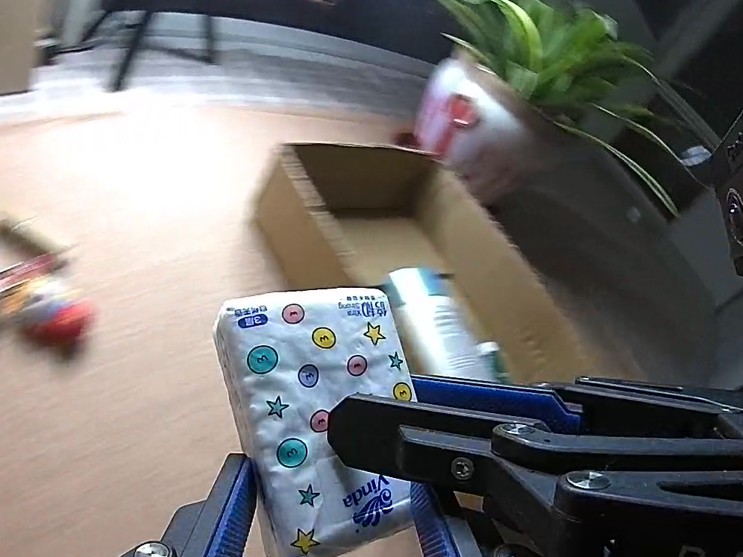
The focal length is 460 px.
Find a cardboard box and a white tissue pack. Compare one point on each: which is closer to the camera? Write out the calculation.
Cardboard box: pixel (342, 215), depth ≈ 35.9 cm
White tissue pack: pixel (293, 353), depth ≈ 12.0 cm
Depths: 12.0 < 35.9
Closer: white tissue pack
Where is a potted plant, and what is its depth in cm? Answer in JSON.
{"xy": [538, 63], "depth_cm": 32.0}
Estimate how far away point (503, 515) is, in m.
0.076
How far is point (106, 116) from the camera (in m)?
0.310
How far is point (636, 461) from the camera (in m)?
0.066
